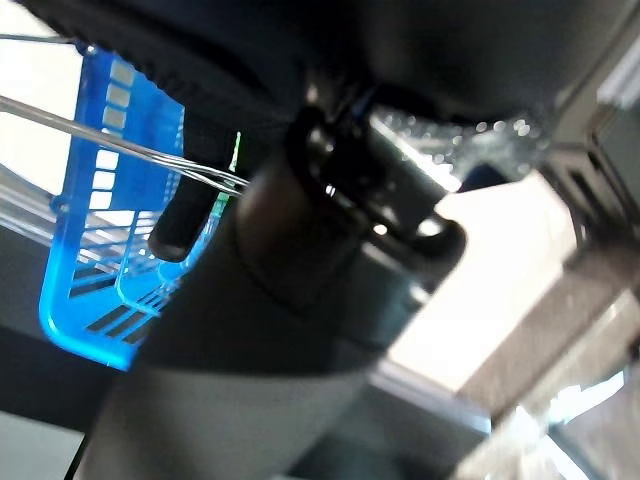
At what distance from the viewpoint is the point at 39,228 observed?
0.369m

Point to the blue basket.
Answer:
(85, 285)

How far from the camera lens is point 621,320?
2.150ft

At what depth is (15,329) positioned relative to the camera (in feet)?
1.329

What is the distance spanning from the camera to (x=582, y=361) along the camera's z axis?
0.686 meters

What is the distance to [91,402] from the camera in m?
0.464
